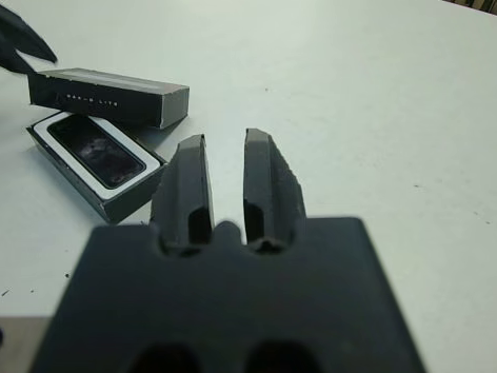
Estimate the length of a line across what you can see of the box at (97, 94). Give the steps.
Real size ≈ 12.1 cm
Endpoints: (28, 83), (186, 110)
Size in pixels = √((186 - 28)² + (110 - 83)²) = 160 px
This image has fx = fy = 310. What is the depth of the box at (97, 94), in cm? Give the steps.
Distance = focal length × real size / size in pixels = 310 × 12.1 / 160 = 23.4 cm
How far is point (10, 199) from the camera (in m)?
0.210
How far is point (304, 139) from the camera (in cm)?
25.2
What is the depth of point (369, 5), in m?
0.460
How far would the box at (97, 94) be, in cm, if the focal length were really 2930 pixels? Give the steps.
Distance = focal length × real size / size in pixels = 2930 × 12.1 / 160 = 221.6 cm
